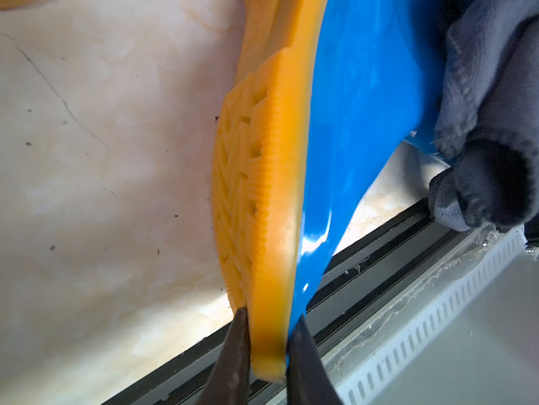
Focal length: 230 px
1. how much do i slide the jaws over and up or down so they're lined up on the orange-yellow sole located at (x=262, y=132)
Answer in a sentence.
Slide 0.0 cm to the left and 7.4 cm up.
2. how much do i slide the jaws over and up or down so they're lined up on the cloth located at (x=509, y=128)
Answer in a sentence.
Slide 13.3 cm to the right and 6.3 cm up.
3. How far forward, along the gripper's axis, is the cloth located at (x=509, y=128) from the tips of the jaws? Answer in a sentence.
I'd say 6.2 cm.
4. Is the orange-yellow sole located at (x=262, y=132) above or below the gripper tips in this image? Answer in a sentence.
In the image, the orange-yellow sole located at (x=262, y=132) is above the gripper tips.
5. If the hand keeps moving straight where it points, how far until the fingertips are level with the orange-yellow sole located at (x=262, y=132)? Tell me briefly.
Roughly 0.5 cm.
